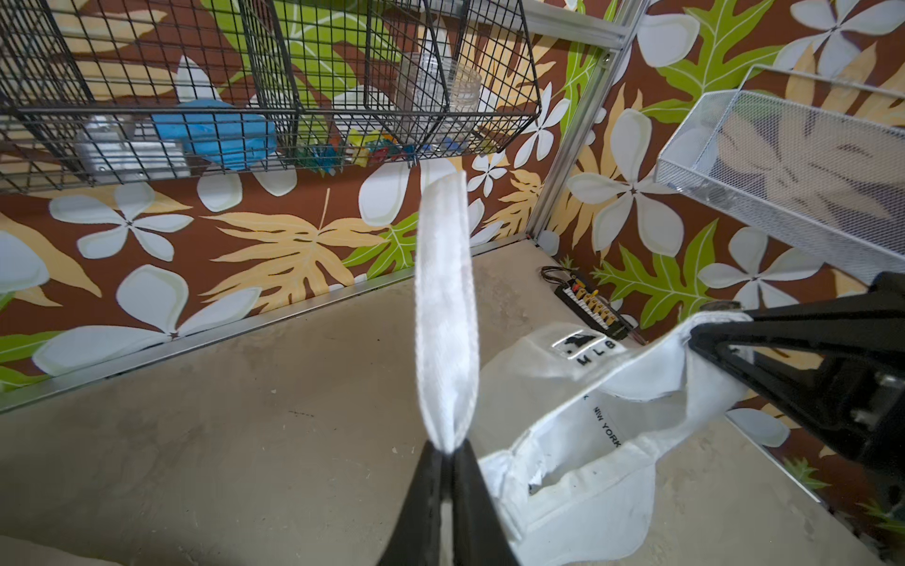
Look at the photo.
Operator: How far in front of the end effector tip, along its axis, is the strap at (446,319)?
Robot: 7 mm.
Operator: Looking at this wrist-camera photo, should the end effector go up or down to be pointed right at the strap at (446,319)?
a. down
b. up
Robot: b. up
